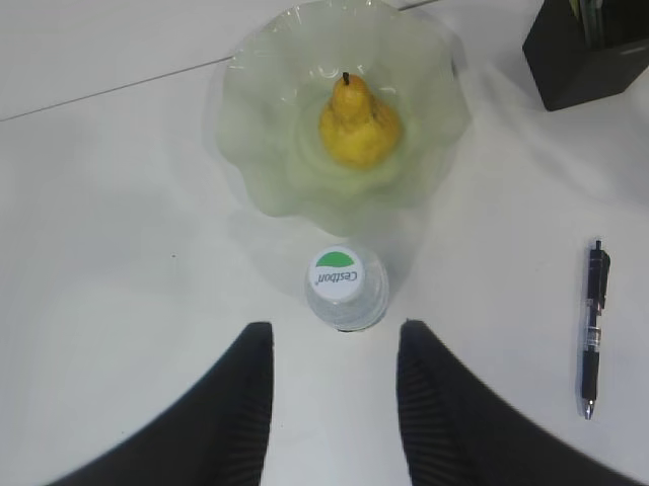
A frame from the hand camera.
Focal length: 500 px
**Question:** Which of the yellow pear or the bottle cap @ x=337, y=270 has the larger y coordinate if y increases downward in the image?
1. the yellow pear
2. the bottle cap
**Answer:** 2. the bottle cap

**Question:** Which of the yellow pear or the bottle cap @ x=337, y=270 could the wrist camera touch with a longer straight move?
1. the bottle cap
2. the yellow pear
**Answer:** 2. the yellow pear

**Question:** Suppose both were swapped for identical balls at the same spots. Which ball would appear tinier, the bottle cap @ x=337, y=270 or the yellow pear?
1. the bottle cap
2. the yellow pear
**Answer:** 2. the yellow pear

